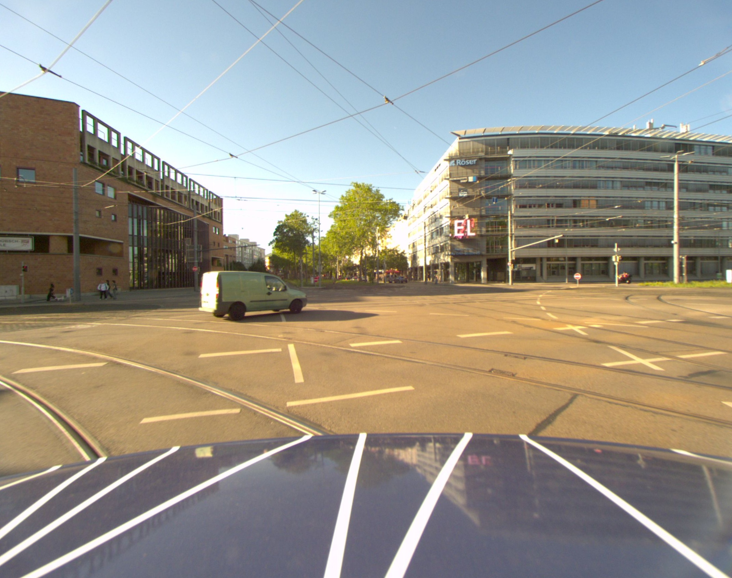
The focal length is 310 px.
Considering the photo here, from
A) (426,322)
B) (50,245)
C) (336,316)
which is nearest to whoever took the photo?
(426,322)

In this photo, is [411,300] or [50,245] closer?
[411,300]

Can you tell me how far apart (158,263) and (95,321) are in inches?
1441

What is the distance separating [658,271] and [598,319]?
61494 mm

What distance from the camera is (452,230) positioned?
172 feet

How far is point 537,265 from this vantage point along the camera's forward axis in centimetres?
5325

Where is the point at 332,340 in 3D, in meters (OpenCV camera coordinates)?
(-0.87, 1.33, 8.19)

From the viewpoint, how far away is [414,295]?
2590 centimetres

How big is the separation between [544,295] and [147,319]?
943 inches

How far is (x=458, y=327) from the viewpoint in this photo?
31.5 ft

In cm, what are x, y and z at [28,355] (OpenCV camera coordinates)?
(-760, 149, 702)

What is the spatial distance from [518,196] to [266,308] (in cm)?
5105

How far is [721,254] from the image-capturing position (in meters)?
56.8

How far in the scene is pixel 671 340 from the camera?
7.44 m

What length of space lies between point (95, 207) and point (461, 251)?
5042 cm

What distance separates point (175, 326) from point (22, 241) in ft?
113

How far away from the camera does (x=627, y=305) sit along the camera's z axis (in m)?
15.2

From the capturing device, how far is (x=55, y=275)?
31530 mm

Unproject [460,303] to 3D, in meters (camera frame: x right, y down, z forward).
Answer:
(5.33, 0.80, 17.80)

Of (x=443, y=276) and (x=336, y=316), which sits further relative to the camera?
(x=443, y=276)

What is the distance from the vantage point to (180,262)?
1861 inches

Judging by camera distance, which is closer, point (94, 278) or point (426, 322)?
point (426, 322)

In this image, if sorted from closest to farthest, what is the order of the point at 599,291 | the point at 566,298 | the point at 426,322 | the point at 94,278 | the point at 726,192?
the point at 426,322 < the point at 566,298 < the point at 599,291 < the point at 94,278 < the point at 726,192
